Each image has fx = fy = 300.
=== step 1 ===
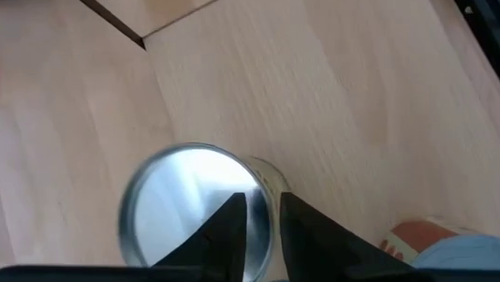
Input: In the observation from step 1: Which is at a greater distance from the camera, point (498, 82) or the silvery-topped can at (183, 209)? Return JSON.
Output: {"answer": "point (498, 82)"}
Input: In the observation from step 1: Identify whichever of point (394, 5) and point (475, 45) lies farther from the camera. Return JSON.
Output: {"answer": "point (475, 45)"}
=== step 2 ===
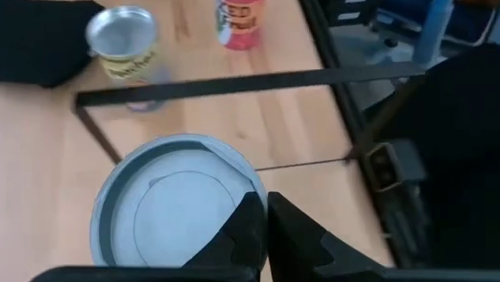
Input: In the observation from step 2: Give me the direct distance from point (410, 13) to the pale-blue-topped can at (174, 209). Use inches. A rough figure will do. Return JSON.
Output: {"answer_in": 40}
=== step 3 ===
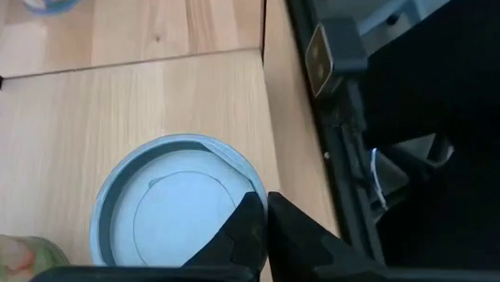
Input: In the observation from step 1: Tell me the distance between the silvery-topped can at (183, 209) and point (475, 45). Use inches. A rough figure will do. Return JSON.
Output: {"answer_in": 10}
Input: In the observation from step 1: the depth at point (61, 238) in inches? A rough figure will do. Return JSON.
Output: {"answer_in": 11}
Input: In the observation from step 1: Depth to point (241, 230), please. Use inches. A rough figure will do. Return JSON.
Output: {"answer_in": 3}
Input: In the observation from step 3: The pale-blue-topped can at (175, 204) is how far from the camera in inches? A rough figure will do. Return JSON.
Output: {"answer_in": 5}
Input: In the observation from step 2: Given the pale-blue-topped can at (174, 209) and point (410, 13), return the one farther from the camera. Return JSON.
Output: {"answer": "point (410, 13)"}
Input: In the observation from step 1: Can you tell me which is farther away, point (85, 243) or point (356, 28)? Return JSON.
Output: {"answer": "point (85, 243)"}
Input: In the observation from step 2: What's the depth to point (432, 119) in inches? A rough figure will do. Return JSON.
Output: {"answer_in": 23}
